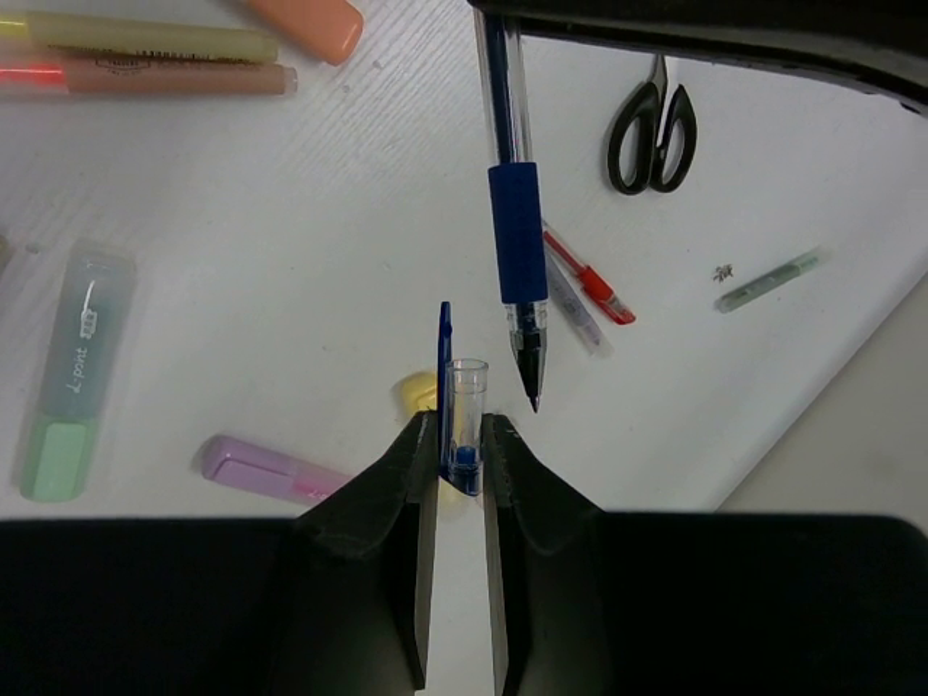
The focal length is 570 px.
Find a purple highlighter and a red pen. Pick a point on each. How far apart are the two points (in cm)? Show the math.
Purple highlighter: pixel (268, 467), depth ≈ 29.8 cm
Red pen: pixel (587, 290), depth ≈ 36.3 cm
Offset in the image plane ≈ 20.7 cm
Depth offset = 36.3 - 29.8 = 6.5 cm
Distance = √(offset in the image plane² + depth offset²) = √(20.7² + 6.5²) = 21.7 cm
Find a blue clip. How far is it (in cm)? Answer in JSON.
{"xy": [464, 408], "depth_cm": 14.4}
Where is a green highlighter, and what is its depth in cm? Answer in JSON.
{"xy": [73, 399], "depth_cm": 23.9}
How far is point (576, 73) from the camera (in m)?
0.297
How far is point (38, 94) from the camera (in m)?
0.200
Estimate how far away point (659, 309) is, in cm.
41.0
